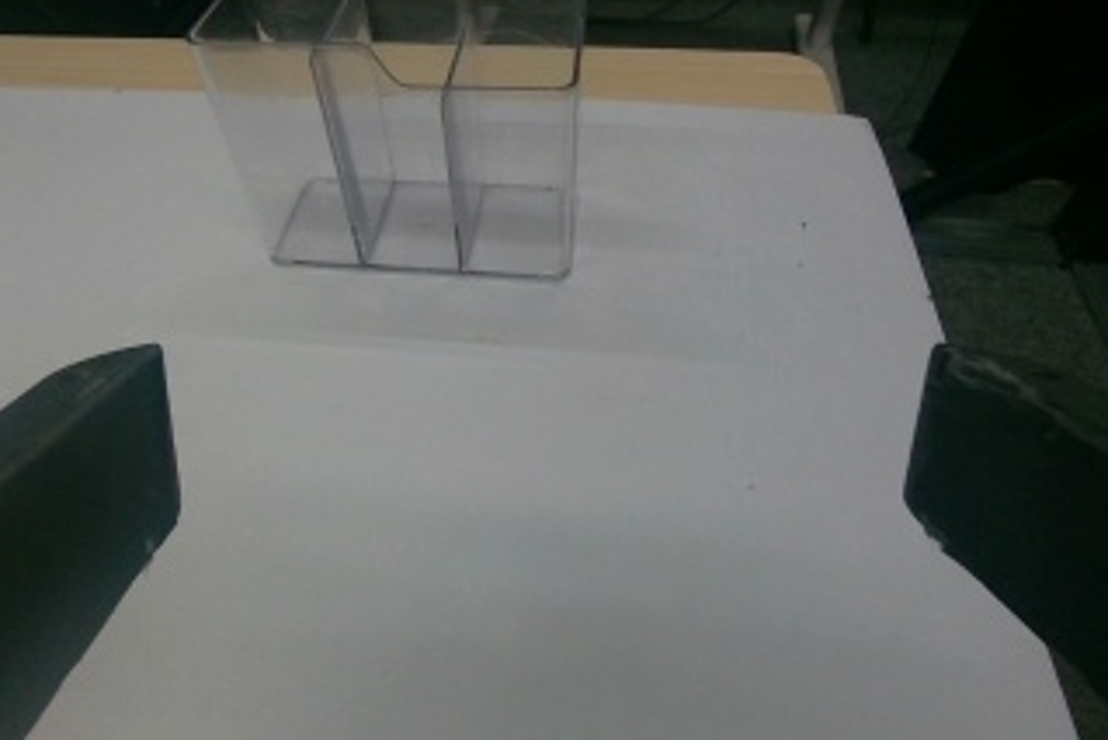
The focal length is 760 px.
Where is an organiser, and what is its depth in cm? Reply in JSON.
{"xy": [449, 178], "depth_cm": 26.2}
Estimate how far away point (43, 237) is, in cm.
34.2
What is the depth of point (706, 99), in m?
0.418
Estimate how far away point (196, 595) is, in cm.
22.4
